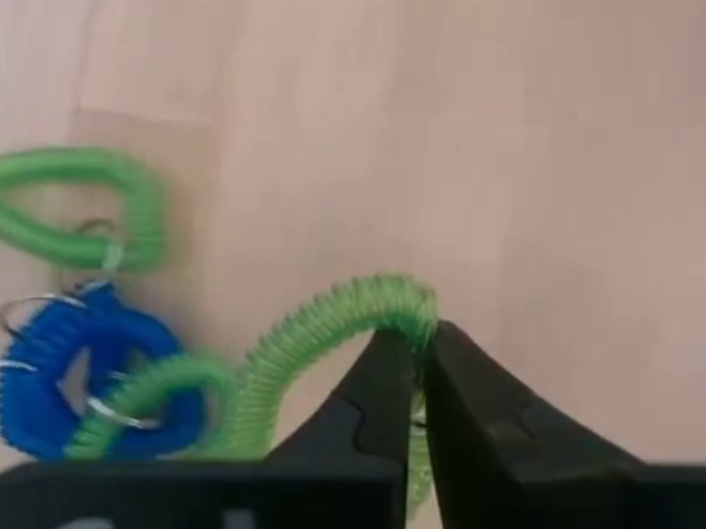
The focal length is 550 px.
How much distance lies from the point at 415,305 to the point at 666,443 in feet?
0.46

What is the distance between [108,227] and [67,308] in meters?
0.03

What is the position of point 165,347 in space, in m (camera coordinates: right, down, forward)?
(-0.054, 0.024, 0.160)

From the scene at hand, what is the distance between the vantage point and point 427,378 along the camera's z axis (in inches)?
3.58

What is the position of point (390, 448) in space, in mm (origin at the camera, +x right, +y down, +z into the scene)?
(4, 21, 62)

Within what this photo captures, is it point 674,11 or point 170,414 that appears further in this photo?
point 674,11

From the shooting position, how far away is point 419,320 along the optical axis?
0.10 meters

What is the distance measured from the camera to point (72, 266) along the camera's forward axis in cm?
16.7

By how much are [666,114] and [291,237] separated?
131mm

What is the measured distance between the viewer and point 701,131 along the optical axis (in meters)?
0.18

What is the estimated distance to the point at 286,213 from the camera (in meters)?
0.18

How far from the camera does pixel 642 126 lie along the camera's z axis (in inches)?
7.15

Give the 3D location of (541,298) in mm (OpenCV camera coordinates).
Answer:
(63, 11, 183)

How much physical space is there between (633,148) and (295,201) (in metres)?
0.11

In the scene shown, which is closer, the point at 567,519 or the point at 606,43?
the point at 567,519

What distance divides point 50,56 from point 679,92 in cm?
20.2

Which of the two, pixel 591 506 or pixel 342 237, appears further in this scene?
pixel 342 237

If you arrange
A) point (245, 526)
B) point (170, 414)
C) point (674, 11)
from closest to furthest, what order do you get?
point (245, 526)
point (170, 414)
point (674, 11)

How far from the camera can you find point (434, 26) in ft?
0.58

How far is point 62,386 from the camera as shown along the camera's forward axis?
159 millimetres

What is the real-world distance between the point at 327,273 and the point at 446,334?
0.08 metres

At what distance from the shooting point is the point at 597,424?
0.612ft

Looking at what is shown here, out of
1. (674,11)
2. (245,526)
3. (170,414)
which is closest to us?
(245,526)
